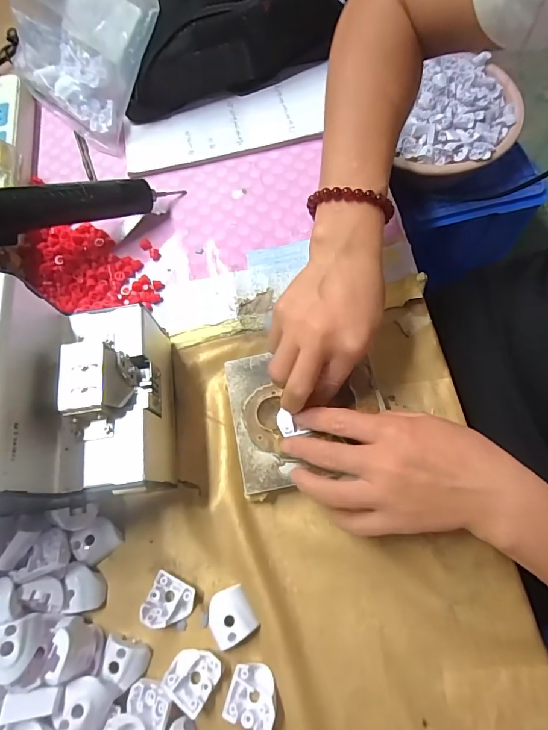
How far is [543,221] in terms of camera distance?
132.8 centimetres

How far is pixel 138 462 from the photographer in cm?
27.9

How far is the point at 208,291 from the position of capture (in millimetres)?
400

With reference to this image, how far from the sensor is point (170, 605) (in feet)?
1.058

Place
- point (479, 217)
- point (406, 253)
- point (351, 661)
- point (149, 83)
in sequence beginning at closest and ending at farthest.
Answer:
point (351, 661), point (406, 253), point (149, 83), point (479, 217)

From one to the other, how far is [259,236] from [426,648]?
356 millimetres

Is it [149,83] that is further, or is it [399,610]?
[149,83]

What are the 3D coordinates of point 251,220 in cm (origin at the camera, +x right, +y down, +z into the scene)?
(-2.3, -15.0, 42.0)

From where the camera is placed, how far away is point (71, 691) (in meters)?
0.295

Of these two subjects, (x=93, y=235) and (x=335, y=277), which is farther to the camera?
(x=93, y=235)

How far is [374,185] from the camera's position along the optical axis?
28.2 centimetres

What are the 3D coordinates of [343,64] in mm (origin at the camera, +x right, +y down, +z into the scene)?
(50, -216, 283)

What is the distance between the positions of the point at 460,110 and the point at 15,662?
0.975 m

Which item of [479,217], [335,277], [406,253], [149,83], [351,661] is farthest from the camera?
[479,217]

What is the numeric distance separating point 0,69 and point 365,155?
21.79 inches

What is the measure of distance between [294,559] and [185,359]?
0.593 ft

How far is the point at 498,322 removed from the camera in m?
0.428

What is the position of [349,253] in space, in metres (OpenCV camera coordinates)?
(0.052, -0.079, 0.285)

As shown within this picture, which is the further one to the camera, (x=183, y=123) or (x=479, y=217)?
(x=479, y=217)

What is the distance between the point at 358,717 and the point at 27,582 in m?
0.238

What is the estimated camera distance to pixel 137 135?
470 millimetres

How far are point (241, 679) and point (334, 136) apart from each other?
0.371 metres

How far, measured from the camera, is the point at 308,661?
31.1 cm
